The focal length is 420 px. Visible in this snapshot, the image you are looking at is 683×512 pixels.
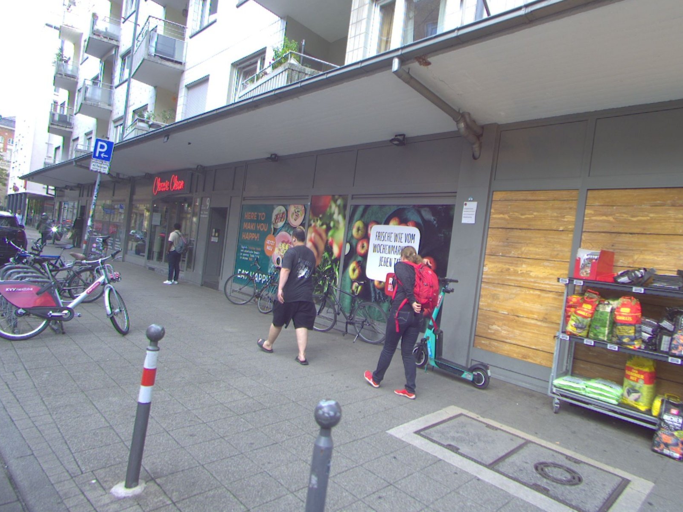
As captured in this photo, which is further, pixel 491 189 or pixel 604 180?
pixel 491 189

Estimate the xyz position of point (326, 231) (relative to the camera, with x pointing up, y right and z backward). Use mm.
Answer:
(470, -283, -8419)

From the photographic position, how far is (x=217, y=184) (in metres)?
12.2

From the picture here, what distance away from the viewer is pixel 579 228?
16.2 feet

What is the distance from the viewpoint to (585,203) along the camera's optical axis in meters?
4.91

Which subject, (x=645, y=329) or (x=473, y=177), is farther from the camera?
(x=473, y=177)

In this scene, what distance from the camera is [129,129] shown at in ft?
47.4

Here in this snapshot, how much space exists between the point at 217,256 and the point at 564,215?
9907 mm

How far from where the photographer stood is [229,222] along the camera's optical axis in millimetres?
11434

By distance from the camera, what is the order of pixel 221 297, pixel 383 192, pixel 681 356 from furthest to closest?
pixel 221 297
pixel 383 192
pixel 681 356

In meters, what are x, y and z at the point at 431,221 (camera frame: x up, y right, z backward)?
(0.52, 1.40, -6.47)

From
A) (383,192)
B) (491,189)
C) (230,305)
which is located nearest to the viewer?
(491,189)

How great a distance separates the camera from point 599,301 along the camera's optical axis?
13.6ft

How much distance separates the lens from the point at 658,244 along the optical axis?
436 centimetres

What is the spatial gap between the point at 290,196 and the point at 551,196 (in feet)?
18.6

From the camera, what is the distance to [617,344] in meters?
4.11

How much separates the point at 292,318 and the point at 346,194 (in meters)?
3.27

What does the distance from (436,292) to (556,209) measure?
2.08 m

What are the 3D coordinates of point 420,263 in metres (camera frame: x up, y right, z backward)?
(-0.08, 0.89, -4.67)

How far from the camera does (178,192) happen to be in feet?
45.5

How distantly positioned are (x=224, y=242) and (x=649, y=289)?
10.9 m

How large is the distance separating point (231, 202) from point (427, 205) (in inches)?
255

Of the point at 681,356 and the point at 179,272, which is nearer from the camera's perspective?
the point at 681,356
